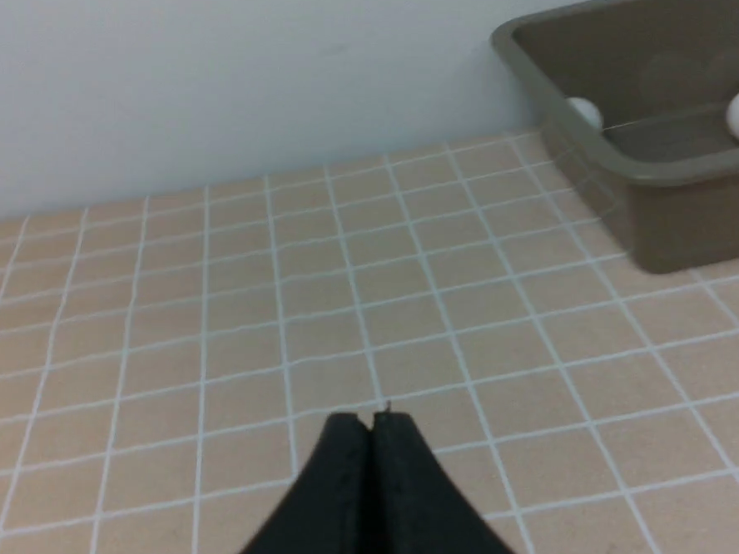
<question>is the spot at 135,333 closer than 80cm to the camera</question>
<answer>Yep</answer>
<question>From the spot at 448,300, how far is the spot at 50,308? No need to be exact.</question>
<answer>26cm</answer>
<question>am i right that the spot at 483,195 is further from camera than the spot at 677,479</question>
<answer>Yep</answer>
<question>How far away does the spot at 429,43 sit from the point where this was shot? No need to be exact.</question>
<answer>55cm</answer>
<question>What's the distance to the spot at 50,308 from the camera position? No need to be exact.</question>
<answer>49cm</answer>
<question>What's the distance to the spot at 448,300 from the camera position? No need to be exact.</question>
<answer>44cm</answer>
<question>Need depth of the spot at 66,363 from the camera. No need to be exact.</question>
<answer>44cm</answer>
